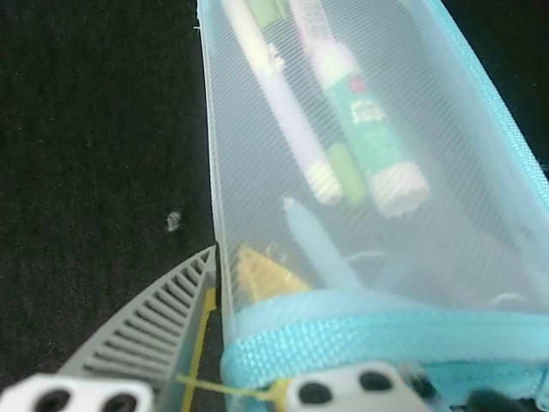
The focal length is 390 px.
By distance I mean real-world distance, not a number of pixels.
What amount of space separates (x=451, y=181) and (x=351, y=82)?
6.7cm

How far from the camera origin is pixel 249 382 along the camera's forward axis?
0.07m

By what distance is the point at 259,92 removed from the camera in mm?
189

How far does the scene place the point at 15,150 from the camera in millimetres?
245

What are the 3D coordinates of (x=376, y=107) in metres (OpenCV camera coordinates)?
(0.049, -0.049, 0.188)

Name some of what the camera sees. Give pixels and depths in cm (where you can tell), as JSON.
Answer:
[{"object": "white pen", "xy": [282, 111], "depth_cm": 18.5}, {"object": "glue stick", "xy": [368, 129], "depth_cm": 18.3}, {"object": "pouch", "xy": [368, 330]}]

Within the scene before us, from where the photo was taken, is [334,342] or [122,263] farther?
[122,263]

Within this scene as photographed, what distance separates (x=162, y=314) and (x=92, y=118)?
195 millimetres

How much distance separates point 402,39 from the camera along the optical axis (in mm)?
199

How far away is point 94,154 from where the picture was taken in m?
0.24

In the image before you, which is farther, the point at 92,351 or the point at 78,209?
the point at 78,209

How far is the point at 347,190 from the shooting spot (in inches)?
6.80

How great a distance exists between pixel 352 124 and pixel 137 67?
0.468 feet

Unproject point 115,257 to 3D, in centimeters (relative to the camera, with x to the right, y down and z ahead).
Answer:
(-10.0, 3.1, 24.4)

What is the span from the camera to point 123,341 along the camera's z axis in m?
0.08

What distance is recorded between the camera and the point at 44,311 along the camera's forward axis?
9.71 inches

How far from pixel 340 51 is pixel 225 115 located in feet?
0.22
